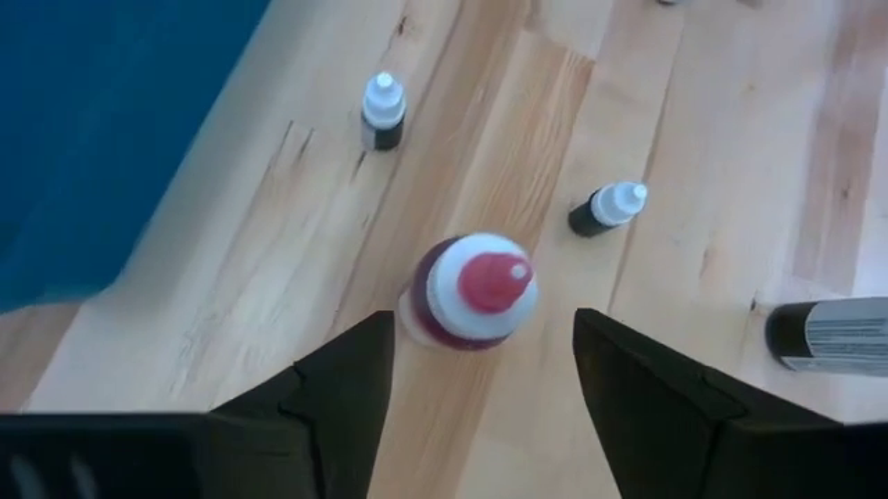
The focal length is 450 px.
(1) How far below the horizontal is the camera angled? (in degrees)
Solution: 76
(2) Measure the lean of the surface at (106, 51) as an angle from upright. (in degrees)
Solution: 89
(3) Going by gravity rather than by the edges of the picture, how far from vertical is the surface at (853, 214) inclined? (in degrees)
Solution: 90
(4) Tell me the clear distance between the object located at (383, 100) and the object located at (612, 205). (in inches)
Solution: 3.5
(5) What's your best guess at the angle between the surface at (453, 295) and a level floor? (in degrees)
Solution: 44
